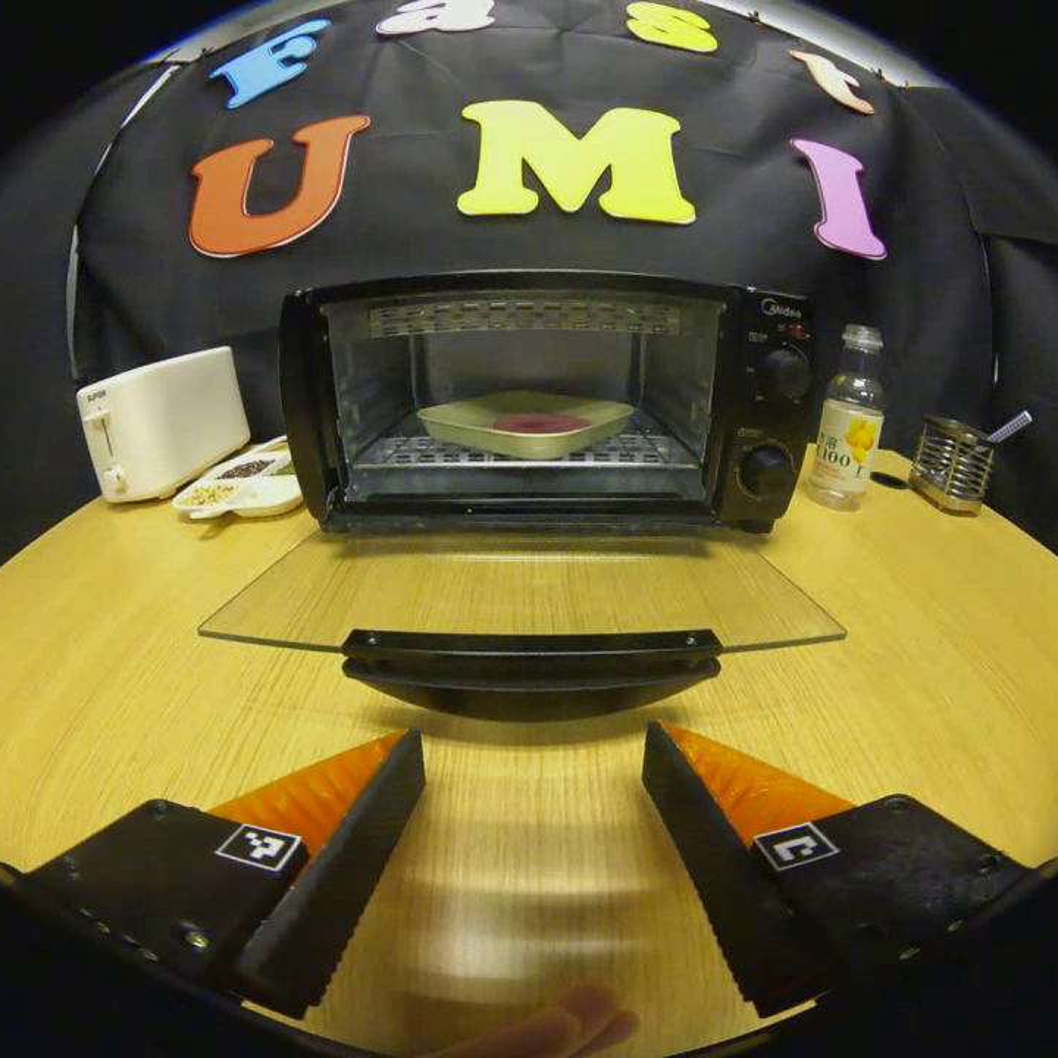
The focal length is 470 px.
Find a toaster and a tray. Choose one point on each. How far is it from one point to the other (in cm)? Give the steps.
Toaster: pixel (163, 413), depth ~ 35.0 cm
Tray: pixel (457, 423), depth ~ 34.2 cm
Difference across the image ~ 32.6 cm
Depth difference = 35.0 - 34.2 = 0.8 cm
Distance = sqrt(difference across the image**2 + depth difference**2) = sqrt(32.6**2 + 0.8**2) = 32.6 cm
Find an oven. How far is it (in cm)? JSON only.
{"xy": [535, 369], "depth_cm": 49.3}
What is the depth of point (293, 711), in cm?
17.6
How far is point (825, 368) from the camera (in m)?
0.578
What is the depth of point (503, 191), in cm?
45.6
